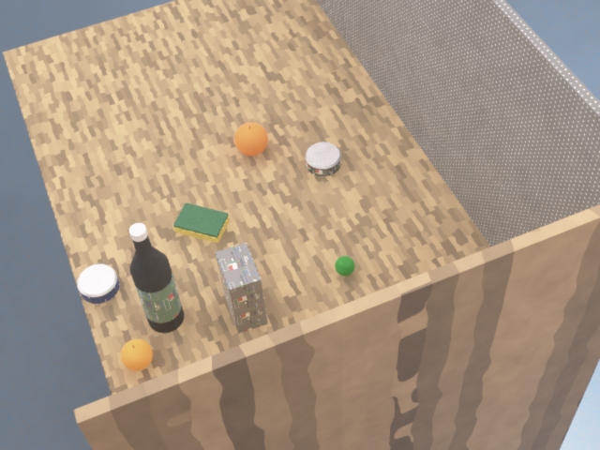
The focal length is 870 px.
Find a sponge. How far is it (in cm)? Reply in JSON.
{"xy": [202, 222], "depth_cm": 193.5}
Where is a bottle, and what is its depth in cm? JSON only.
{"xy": [155, 283], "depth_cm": 165.6}
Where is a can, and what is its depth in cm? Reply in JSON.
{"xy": [98, 283], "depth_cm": 183.8}
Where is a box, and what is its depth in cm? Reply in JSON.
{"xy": [242, 287], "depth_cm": 166.5}
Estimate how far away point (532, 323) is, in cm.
139.8
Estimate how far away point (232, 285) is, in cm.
166.3
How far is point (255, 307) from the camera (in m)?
1.73
